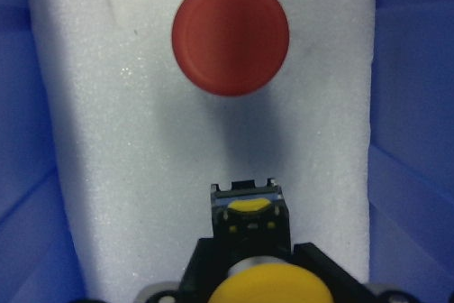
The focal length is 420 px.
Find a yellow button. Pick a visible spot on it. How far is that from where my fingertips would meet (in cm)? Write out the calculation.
Where the fingertips would meet: pixel (255, 262), depth ~ 16.0 cm
Yellow button: pixel (267, 295), depth ~ 11.5 cm
Ahead = object depth - fingertip depth = 11.5 - 16.0 = -4.5 cm
Right of the fingertips ~ 0.0 cm
Down from the fingertips ~ -0.7 cm
Straight-line distance = sqrt(ahead**2 + right**2 + down**2) = sqrt((-4.5)**2 + 0.0**2 + (-0.7)**2) = 4.6 cm
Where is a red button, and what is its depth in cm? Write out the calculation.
Location: (230, 25)
Opposite edges: (172, 36), (288, 36)
Apparent size = 288 - 172 = 116 px
True size ~ 3.8 cm
Distance = focal length * true size / apparent size = 420 * 3.8 / 116 = 13.8 cm
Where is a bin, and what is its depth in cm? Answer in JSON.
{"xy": [5, 266], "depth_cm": 16.8}
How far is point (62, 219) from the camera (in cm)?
22.3
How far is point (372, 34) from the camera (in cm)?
21.3
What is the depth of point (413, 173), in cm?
18.4
